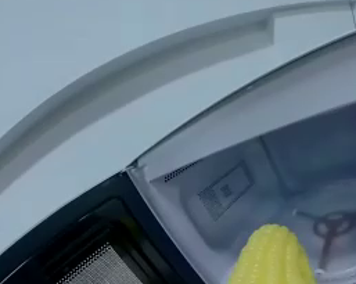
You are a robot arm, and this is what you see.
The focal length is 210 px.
- What's the straight distance from the spot at pixel (206, 179) over to the spot at pixel (154, 172) (mm)? Return JSON.
- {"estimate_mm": 120}
- Judge whether the spot at pixel (175, 130) lies more than 400 mm away from the camera. Return JSON.
- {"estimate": false}
- Say which is nearer to the lens: the spot at pixel (206, 179) or the spot at pixel (179, 182). Return JSON.
- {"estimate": "spot at pixel (179, 182)"}
- Please identify which of the spot at pixel (139, 157) and the spot at pixel (254, 279) is nearest the camera. Return JSON.
- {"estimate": "spot at pixel (254, 279)"}
- Quick one: depth of the spot at pixel (154, 172) (mm)? Return JSON.
- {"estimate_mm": 251}
- Roughly how far is the spot at pixel (179, 182) from the spot at pixel (175, 130) in the actual scene (mm)? Return JSON.
- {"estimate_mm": 119}
- How far does the camera sit from the spot at pixel (264, 36) (mm)? Return JSON.
- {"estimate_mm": 1105}
